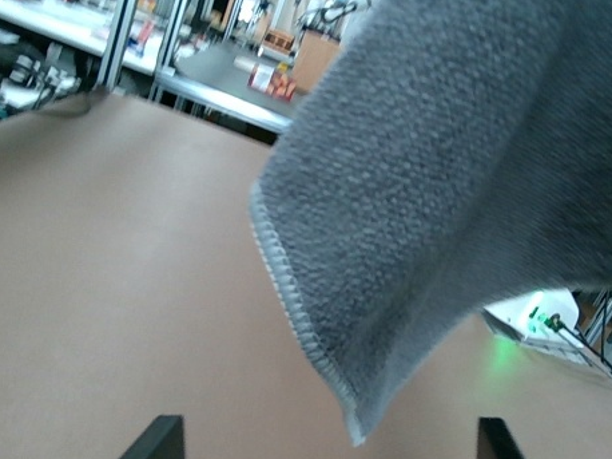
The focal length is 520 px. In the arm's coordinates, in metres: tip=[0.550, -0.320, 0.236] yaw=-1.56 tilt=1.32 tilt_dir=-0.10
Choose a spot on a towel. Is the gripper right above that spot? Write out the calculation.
Towel: at (468, 147)
Where the gripper would land: (332, 429)
Gap right in the picture ≈ -0.002 m
Gap up in the picture ≈ -0.008 m, after correcting for the viewing angle (in raw pixels, the point is above the landing spot)
Picture right, in the arm's axes = (cos(yaw), sin(yaw)) = (cos(-1.56), sin(-1.56)) = (0.011, -1.000)
Picture up, in the arm's axes = (-sin(yaw), cos(yaw)) = (1.000, 0.011)
Move = gap right * picture right + gap up * picture up = -0.002 * (0.011, -1.000) + (-0.008) * (1.000, 0.011) = (-0.008, 0.002) m
Goal = tip + move = (0.550, -0.320) + (-0.008, 0.002) = (0.542, -0.318) m
Distance to move = sqrt((-0.008)^2 + 0.002^2) = 0.008 m
Lined up (within 0.02 m)? 0.008 < 0.02, so yes
